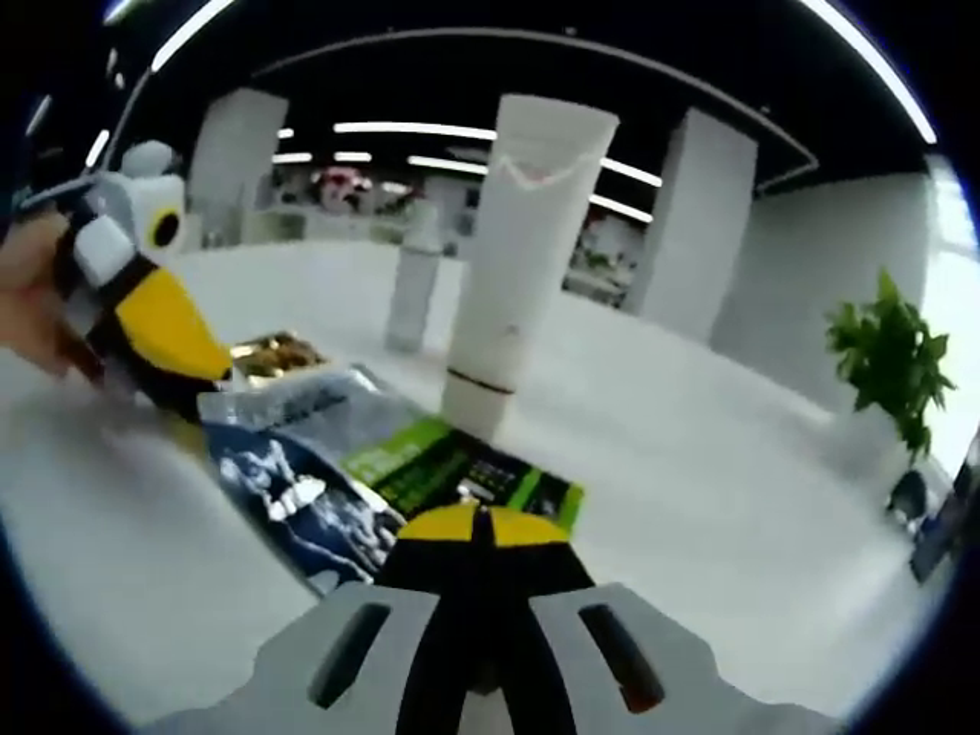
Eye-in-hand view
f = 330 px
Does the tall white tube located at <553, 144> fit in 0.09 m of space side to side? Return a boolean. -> true
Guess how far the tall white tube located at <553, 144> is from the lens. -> around 0.124 m
